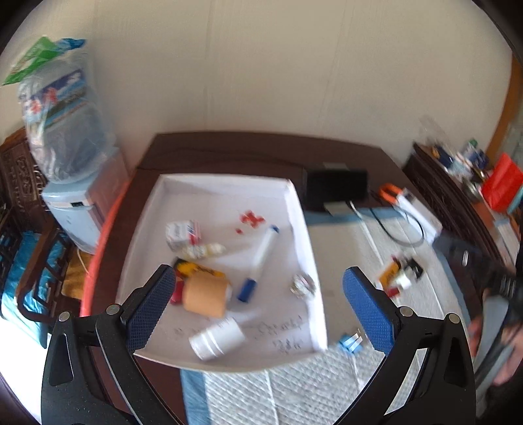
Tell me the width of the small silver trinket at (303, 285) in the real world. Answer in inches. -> It's about 1.3 in across.
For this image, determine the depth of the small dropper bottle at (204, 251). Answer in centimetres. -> Its depth is about 27.6 cm.
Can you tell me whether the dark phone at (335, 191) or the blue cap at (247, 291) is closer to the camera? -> That's the blue cap.
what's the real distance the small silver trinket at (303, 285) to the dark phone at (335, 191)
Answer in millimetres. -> About 213 mm.
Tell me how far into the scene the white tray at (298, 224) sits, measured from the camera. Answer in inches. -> Around 12.6 in.
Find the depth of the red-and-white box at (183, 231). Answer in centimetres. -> That's 27.5 cm.
